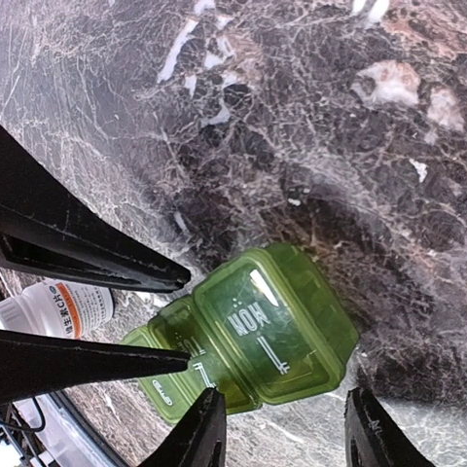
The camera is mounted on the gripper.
Operator: Robot, how far are your fingertips from the lid located at x=251, y=308? Use a full sentence.
Robot: The gap from the gripper tips to the lid located at x=251, y=308 is around 3.8 centimetres.
Operator: which direction should the robot hand go, and how much, to face the white bottle located at x=53, y=308 straight on
Use a full sentence.
Robot: In the plane normal to the approach direction, the tool must move to align with the white bottle located at x=53, y=308 by 10.3 centimetres to the left and 0.5 centimetres up.
Operator: How deep is the white bottle located at x=53, y=308 relative to the fingertips, in the gripper's pointing direction? Use a full sentence.
Robot: The fingertips would draw level with the white bottle located at x=53, y=308 after a forward move of 3.2 centimetres.
